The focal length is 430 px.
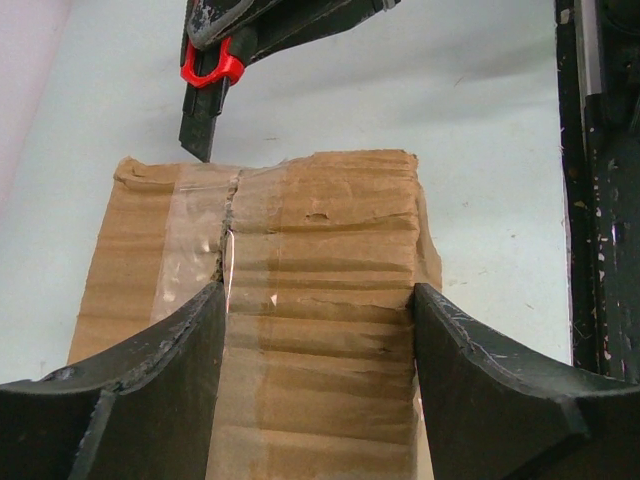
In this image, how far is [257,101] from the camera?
0.478 meters

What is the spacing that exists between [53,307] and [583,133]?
0.576 metres

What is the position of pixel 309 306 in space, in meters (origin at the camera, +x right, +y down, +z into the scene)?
(-0.004, 0.024, 0.153)

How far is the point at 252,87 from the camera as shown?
0.489 meters

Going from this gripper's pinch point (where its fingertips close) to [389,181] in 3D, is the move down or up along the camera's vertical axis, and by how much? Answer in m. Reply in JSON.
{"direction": "up", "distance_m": 0.040}

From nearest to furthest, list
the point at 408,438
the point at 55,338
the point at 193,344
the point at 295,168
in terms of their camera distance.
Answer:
the point at 193,344, the point at 408,438, the point at 295,168, the point at 55,338

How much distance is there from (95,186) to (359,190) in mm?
493

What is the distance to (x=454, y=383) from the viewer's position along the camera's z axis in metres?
0.098

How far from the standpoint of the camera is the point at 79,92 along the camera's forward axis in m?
0.632

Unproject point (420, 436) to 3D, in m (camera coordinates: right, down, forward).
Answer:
(0.033, 0.065, 0.140)

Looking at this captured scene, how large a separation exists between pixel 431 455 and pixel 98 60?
27.98 inches

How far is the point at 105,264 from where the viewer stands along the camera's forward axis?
190mm

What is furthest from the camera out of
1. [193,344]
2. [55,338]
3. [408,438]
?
[55,338]

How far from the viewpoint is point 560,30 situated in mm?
361

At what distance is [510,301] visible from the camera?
1.023 feet

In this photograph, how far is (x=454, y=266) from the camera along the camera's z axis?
1.103ft

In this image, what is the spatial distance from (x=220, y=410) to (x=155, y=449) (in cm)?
7.7

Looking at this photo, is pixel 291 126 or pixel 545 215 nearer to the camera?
pixel 545 215

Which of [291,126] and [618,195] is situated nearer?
[618,195]

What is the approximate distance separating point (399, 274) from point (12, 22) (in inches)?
30.46

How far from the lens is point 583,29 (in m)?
0.352

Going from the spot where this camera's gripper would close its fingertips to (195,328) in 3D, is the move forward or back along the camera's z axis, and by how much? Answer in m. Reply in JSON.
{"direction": "back", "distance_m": 0.046}

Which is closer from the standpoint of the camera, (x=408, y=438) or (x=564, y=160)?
(x=408, y=438)

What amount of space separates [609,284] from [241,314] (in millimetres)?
259

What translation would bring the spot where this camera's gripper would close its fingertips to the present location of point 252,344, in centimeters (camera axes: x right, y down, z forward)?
(-2.6, 2.0, 0.7)

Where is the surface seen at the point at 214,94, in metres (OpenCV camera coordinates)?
(-0.046, -0.064, 0.188)

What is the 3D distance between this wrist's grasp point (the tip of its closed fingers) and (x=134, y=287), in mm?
84
